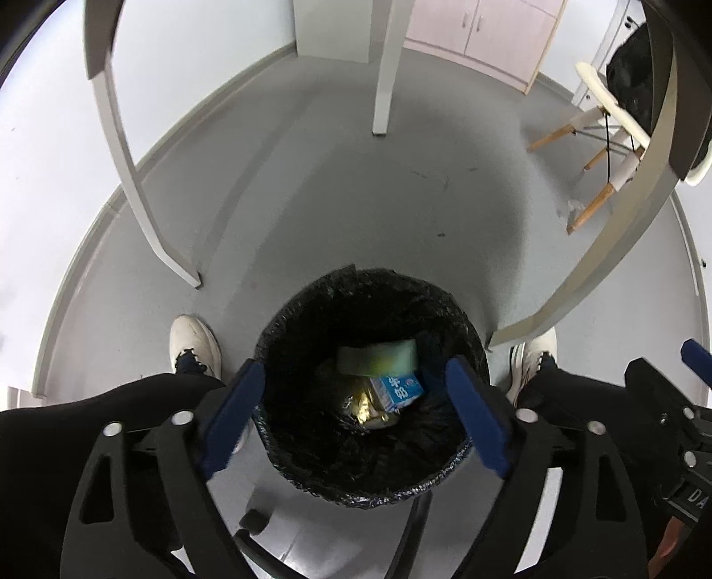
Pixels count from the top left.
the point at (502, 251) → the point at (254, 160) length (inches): 28.6
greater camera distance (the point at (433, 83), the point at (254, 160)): point at (433, 83)
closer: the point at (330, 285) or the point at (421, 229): point at (330, 285)
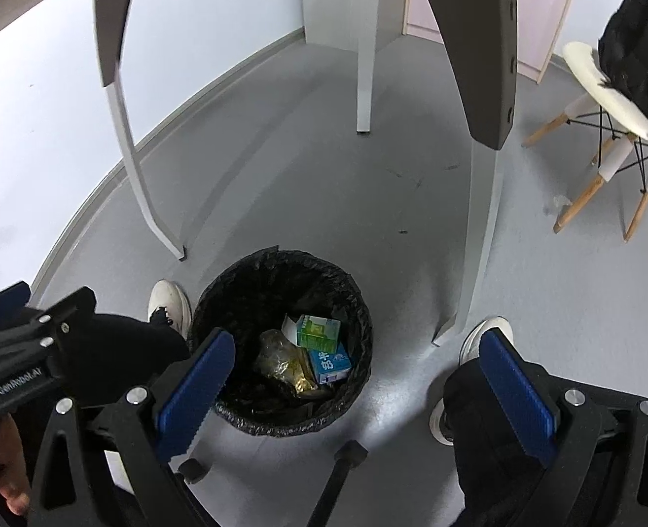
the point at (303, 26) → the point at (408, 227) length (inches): 51.5
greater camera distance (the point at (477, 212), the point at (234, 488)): point at (234, 488)
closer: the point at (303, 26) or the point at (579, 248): point at (579, 248)
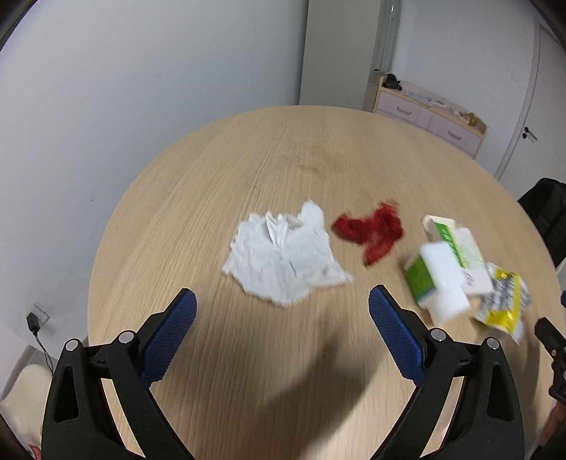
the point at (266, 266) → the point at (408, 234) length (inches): 6.6
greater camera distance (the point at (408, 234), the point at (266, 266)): point at (408, 234)
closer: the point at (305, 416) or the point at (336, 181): point at (305, 416)
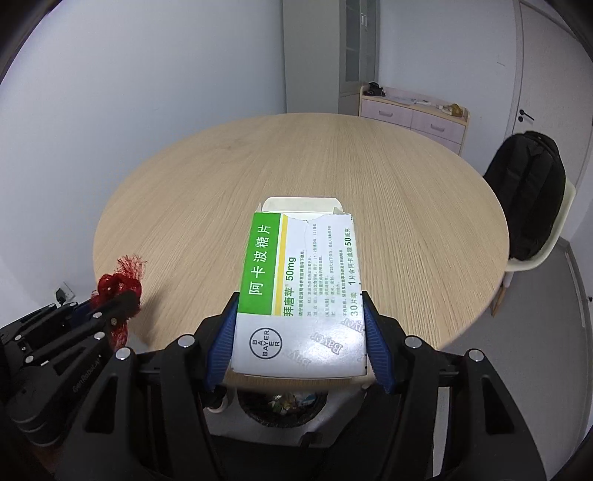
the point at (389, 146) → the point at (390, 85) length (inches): 64.6
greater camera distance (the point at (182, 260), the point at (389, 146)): point at (389, 146)
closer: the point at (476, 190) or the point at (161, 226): point at (161, 226)
